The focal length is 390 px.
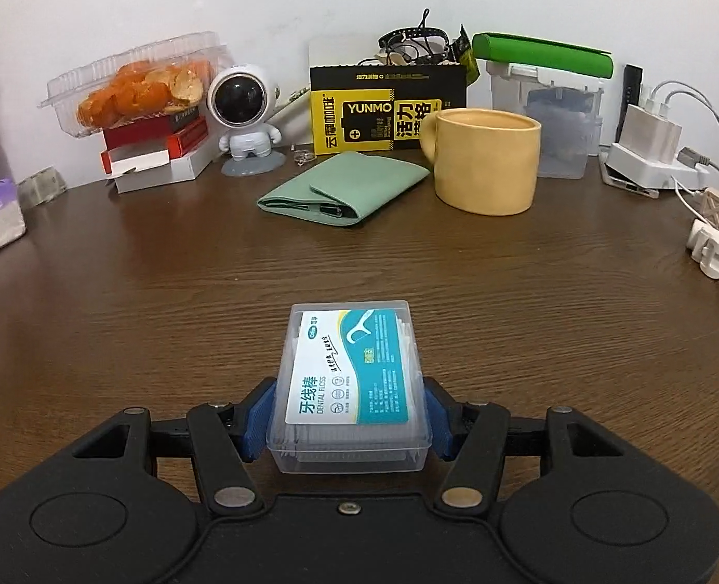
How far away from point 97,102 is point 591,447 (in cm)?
51.9

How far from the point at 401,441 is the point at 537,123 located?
302 millimetres

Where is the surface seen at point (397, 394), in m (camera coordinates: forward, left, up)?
(0.130, -0.013, -0.035)

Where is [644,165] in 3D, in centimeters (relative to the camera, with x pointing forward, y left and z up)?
(33.6, -32.9, 14.4)

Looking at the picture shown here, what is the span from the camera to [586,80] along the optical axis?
307mm

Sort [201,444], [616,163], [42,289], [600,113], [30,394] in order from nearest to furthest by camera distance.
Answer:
1. [201,444]
2. [30,394]
3. [42,289]
4. [616,163]
5. [600,113]

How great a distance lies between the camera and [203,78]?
386 mm

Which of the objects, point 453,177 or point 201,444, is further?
point 453,177

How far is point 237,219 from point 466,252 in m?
0.202

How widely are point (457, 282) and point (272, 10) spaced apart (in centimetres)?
45.0

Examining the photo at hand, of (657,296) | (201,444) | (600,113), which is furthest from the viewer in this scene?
(600,113)

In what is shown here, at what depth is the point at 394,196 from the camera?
1.082 ft

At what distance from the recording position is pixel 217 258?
10.99 inches

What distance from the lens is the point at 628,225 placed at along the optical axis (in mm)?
302

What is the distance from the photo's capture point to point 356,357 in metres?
0.145

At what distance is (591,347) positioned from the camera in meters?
0.187

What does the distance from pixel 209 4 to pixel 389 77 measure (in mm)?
284

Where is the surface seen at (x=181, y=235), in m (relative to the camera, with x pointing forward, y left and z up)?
(0.316, 0.159, 0.051)

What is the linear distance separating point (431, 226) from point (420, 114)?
0.699 ft

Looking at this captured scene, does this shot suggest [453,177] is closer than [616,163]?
Yes

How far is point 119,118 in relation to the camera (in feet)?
1.166

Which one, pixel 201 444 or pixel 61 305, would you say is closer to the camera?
pixel 201 444

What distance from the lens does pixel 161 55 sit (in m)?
0.373
